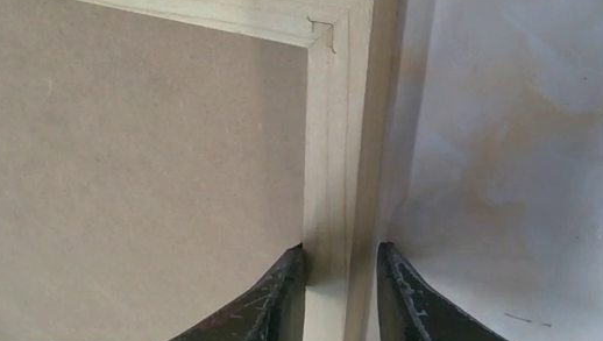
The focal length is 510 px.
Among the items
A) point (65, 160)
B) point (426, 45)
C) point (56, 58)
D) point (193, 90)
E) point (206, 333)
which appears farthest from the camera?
point (65, 160)

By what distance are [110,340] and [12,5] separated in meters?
0.15

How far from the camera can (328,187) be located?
132mm

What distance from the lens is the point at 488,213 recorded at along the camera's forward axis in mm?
123

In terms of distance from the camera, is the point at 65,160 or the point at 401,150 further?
the point at 65,160

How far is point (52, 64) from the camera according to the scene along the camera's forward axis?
0.17m

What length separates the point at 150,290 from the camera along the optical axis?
20.9 centimetres

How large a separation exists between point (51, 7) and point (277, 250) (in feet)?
0.33

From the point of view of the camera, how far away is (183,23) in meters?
0.14

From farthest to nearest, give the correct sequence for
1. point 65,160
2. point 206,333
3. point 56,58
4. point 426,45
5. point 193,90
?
1. point 65,160
2. point 56,58
3. point 193,90
4. point 426,45
5. point 206,333

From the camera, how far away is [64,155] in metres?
0.20

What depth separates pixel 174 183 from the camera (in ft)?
0.56

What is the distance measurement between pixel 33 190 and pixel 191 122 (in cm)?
10.1

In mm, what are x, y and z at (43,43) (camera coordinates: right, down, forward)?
(-83, -41, 172)

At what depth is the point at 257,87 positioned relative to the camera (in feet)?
0.45

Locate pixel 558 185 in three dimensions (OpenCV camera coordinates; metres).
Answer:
(0.060, 0.003, 0.111)

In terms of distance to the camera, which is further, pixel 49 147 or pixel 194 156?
pixel 49 147

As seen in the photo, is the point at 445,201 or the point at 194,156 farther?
the point at 194,156

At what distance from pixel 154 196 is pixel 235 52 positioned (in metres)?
0.07

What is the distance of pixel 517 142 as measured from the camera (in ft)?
0.37

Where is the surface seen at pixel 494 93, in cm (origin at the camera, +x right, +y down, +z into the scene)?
(4.3, -1.7, 11.0)

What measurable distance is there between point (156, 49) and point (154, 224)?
0.221 feet

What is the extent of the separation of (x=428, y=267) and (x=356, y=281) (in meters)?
0.02
